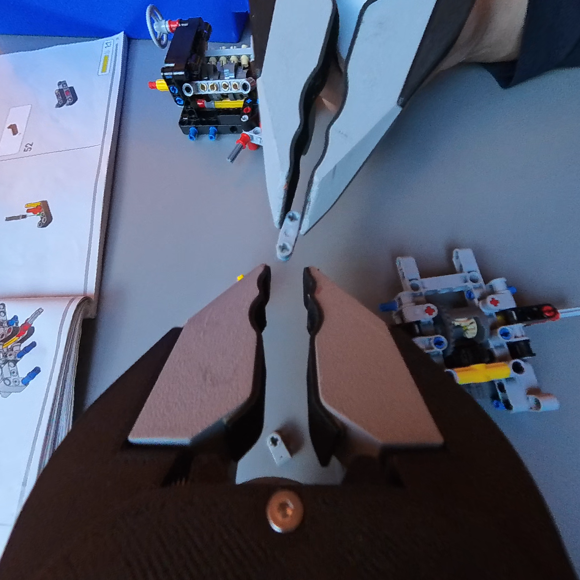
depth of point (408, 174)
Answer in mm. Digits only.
212
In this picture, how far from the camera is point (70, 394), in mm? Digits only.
169
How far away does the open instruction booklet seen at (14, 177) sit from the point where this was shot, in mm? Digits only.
235
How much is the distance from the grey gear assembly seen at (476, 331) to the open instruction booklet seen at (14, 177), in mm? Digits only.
332
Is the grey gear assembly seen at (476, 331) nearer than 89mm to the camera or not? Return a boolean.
False
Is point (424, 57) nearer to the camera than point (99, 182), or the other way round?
point (424, 57)
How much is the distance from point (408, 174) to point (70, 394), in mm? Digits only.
249
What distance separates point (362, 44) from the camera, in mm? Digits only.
125
